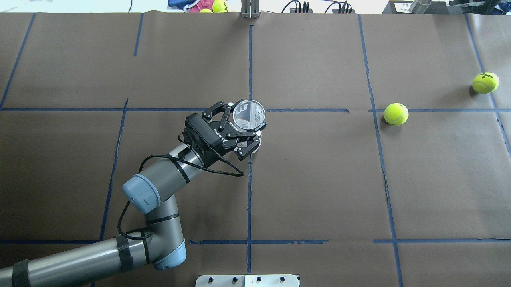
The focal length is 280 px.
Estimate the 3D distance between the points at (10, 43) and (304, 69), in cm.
103.0
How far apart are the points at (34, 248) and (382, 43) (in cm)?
123.9
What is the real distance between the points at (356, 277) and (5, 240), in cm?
93.6
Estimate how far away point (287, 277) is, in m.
0.71
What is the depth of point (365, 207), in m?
0.79
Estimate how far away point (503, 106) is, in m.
0.91
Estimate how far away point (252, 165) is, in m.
0.83
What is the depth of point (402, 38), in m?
1.00
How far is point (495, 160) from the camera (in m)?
0.85
